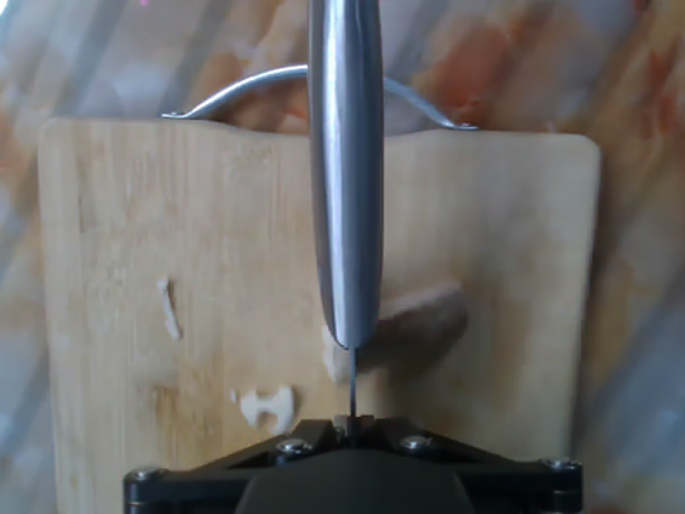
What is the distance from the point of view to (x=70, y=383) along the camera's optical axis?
0.29m

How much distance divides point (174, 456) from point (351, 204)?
0.20 meters

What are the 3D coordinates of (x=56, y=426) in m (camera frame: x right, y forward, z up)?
(-0.129, 0.299, -0.077)

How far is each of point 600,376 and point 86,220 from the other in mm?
240

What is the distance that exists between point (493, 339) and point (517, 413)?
0.121 feet

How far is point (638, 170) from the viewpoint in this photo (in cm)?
27.8

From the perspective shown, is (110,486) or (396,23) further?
(110,486)

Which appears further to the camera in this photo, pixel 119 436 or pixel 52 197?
pixel 119 436

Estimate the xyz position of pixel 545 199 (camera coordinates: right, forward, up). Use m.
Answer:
(0.085, 0.265, 0.024)

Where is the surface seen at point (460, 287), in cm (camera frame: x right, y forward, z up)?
(5.1, 27.5, -1.3)

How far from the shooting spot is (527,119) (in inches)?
10.83

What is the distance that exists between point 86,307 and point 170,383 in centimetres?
4.9

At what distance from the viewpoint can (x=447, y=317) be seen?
277 millimetres

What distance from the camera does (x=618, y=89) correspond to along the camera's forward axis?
27.1 cm

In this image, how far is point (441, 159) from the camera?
26.4cm

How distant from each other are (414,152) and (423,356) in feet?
0.29

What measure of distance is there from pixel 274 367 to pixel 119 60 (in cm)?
14.8

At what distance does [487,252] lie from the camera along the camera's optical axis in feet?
0.89

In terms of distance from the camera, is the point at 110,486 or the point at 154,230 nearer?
the point at 154,230

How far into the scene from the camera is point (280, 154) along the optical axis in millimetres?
268

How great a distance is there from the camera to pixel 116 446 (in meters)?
0.30
